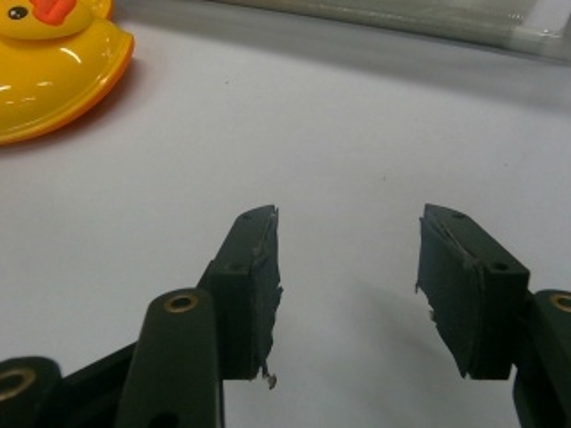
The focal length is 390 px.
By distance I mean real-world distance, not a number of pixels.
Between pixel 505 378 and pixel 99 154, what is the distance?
20.4 cm

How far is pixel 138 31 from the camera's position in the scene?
285 mm

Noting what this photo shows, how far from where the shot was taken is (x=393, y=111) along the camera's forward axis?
0.18 m

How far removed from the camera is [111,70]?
0.22 m

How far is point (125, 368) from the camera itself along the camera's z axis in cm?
6.7

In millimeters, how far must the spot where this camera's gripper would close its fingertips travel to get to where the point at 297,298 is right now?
38

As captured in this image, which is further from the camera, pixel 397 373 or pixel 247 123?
pixel 247 123

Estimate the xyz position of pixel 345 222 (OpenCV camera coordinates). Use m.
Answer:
(0.024, 0.003, 0.153)

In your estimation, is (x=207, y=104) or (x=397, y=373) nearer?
(x=397, y=373)

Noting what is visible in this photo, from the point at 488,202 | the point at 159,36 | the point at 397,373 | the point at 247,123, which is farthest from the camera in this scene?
the point at 159,36

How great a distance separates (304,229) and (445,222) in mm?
74

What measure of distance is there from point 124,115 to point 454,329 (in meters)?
0.21

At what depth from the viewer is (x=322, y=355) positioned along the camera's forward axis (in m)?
0.12

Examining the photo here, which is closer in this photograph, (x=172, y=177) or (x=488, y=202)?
(x=488, y=202)

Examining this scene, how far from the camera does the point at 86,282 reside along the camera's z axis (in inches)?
6.33

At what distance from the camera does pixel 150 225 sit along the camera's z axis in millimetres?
172

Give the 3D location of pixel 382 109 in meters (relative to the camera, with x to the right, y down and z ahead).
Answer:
(0.048, -0.051, 0.187)

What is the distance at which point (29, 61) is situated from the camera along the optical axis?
0.745ft

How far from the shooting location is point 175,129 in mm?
209

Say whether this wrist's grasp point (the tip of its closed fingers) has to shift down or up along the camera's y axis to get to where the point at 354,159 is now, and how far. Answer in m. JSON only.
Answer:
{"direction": "up", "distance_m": 0.031}

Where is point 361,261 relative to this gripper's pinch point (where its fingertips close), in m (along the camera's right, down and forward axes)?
(0.010, 0.011, 0.030)

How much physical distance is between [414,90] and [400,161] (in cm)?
5.0

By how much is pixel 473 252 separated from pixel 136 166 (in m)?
0.17

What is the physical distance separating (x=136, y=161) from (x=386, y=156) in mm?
122

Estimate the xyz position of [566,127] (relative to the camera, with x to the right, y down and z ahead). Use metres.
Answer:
(0.122, -0.038, 0.158)

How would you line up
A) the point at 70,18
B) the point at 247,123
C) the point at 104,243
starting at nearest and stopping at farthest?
1. the point at 104,243
2. the point at 247,123
3. the point at 70,18

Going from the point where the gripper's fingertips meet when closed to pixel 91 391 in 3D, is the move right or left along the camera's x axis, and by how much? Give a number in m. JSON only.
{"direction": "left", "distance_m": 0.048}
